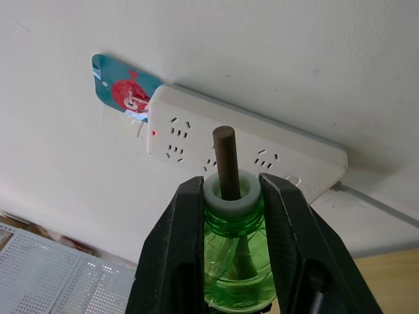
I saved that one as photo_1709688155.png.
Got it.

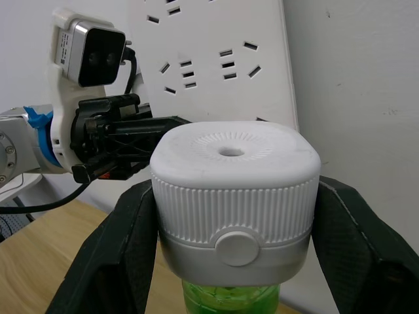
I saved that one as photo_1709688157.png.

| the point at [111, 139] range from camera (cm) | 16.7 |
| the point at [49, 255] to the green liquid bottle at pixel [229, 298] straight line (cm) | 48.2 |
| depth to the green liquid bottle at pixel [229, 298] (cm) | 9.0 |
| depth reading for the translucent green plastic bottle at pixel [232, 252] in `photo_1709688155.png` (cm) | 9.2 |
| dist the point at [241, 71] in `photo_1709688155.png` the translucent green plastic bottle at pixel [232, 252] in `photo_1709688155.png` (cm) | 15.4 |
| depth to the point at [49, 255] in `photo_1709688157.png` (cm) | 45.0 |
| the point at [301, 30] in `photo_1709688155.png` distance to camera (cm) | 16.6 |
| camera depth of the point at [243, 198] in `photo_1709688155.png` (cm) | 8.8 |
